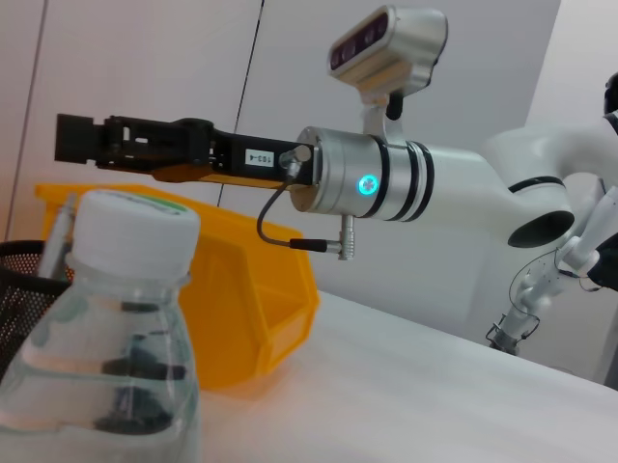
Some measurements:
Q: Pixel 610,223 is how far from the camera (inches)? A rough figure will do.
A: ~70 in
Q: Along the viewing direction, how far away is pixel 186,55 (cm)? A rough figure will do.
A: ~73 cm
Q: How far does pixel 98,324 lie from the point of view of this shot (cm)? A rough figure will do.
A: ~15 cm
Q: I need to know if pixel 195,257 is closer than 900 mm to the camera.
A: Yes
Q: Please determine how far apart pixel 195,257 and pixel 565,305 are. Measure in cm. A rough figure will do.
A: ~204 cm
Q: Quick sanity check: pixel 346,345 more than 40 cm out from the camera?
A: Yes
